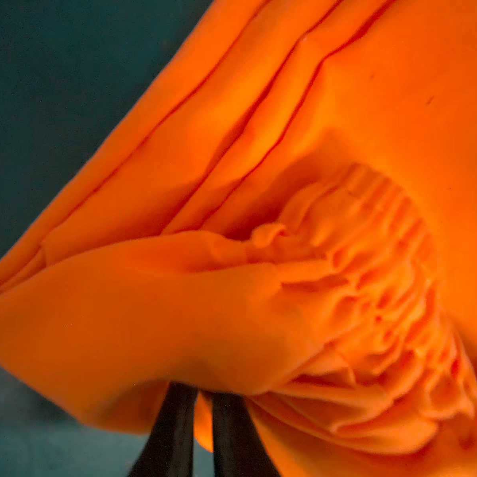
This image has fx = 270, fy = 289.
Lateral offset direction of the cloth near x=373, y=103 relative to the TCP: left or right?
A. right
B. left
A
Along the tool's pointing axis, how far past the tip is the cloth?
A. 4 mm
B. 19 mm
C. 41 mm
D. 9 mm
C
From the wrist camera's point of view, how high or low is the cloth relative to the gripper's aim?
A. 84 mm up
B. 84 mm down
A
